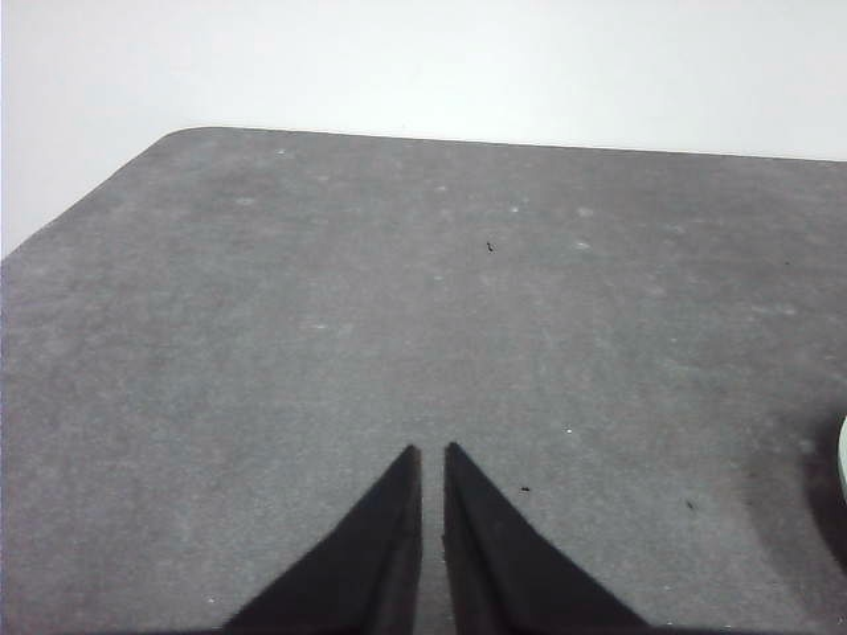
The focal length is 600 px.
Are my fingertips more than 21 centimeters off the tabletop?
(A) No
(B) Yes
(A)
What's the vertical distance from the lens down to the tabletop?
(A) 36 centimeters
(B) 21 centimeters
(B)
